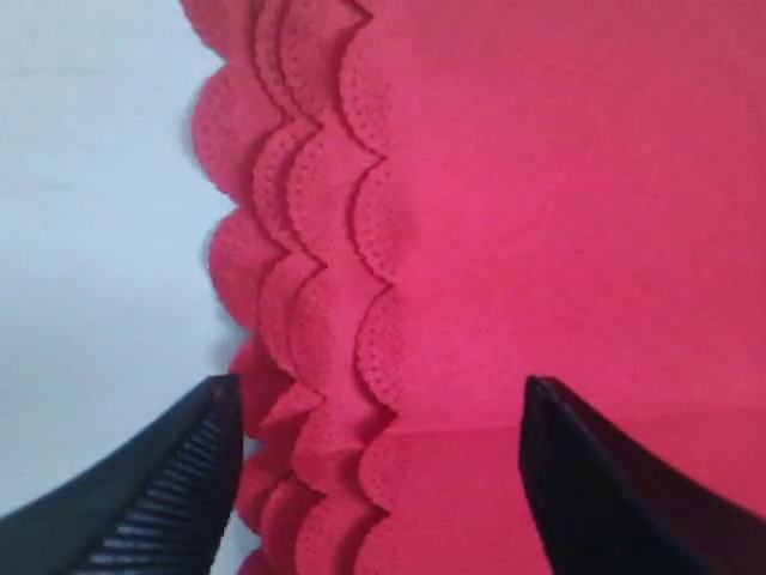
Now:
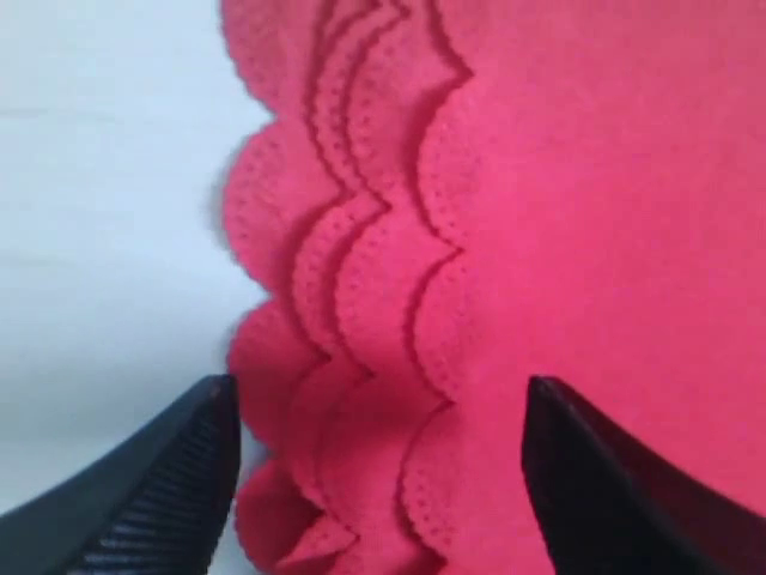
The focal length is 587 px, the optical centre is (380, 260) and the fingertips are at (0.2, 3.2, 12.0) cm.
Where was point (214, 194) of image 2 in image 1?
[184, 126]
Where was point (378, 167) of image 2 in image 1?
[309, 94]
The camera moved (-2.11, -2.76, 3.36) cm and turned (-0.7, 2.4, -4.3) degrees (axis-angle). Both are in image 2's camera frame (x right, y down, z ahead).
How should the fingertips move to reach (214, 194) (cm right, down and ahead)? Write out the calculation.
In image 1: (184, 126)
Lens distortion: small
Without the rotation = (184, 126) rotated by (0.7, -2.4, 4.3) degrees = (167, 101)
Disparity in y = 101 - 194 = -93 px
Pixels from centre = 101 - 260 = -159 px
Depth = (focal length * move down - pixels from centre * move ahead) / disparity = (587 * (-2.76) - (-159) * 3.36) / (-93) = (-1620.12 - (-534.24)) / (-93) = -1085.88 / (-93) = 11.7 cm
Right of the camera = (x - centre x) * depth / focal length = (214 - 380) * 11.7 / 587 = -3.3 cm
Down from the camera = (y - centre y) * depth / focal length = (194 - 260) * 11.7 / 587 = -1.3 cm
From the fingertips = (right, down, depth) - fingertips = (-3.3, -1.3, 11.7) - (0.2, 3.2, 12.0) = (-3.5, -4.5, -0.3) cm
If I closed now, would that point be between the fingertips? no
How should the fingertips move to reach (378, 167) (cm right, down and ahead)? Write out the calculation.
In image 1: (309, 94)
Lens distortion: small
Without the rotation = (309, 94) rotated by (0.7, -2.4, 4.3) degrees = (297, 79)
Disparity in y = 79 - 167 = -88 px
Pixels from centre = 79 - 260 = -181 px
Depth = (focal length * move down - pixels from centre * move ahead) / disparity = (587 * (-2.76) - (-181) * 3.36) / (-88) = (-1620.12 - (-608.16)) / (-88) = -1011.96 / (-88) = 11.5 cm
Right of the camera = (x - centre x) * depth / focal length = (378 - 380) * 11.5 / 587 = 0.0 cm
Down from the camera = (y - centre y) * depth / focal length = (167 - 260) * 11.5 / 587 = -1.8 cm
From the fingertips = (right, down, depth) - fingertips = (0.0, -1.8, 11.5) - (0.2, 3.2, 12.0) = (-0.2, -5.0, -0.5) cm
If I closed now, would that point be between the fingertips? no
